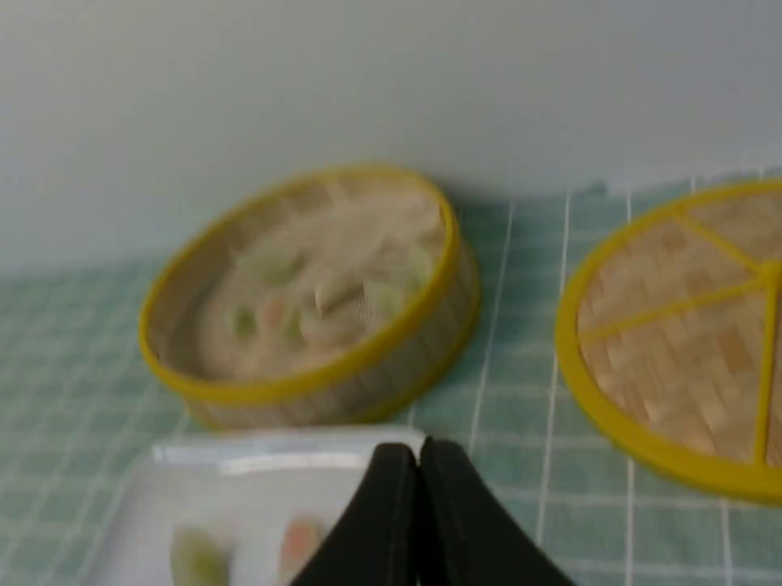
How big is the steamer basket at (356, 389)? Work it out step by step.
True size ~ 22.9 cm
Opposite edges: (165, 384), (460, 236)
Size in pixels = sqrt((460 - 165)**2 + (384 - 236)**2) = 330 px
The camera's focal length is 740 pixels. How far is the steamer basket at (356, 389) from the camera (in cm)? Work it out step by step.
Depth = focal length * true size / size in pixels = 740 * 22.9 / 330 = 51.4 cm
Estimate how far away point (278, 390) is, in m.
0.47
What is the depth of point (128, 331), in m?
0.69
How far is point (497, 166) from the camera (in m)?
0.62
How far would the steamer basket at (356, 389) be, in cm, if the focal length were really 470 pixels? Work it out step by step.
Depth = focal length * true size / size in pixels = 470 * 22.9 / 330 = 32.6 cm
